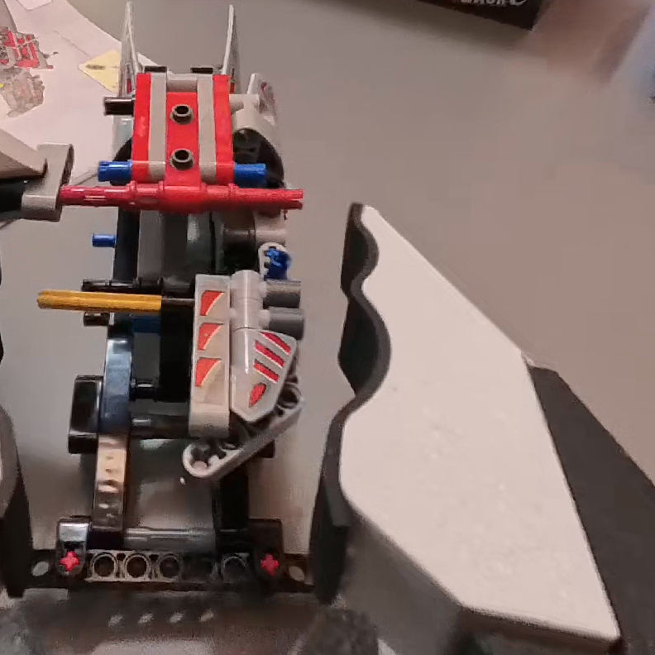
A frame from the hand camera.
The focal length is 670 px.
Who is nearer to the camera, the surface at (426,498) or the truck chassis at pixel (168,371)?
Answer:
The surface at (426,498)
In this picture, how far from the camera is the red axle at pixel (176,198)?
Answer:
14.3 centimeters
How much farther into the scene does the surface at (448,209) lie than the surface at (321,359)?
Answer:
5.1 centimeters
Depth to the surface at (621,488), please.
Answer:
8.4 centimeters
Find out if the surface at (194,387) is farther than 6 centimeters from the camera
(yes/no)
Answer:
Yes
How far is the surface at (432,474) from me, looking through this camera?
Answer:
8.1 centimeters
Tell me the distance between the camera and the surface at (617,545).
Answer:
7.8 centimeters
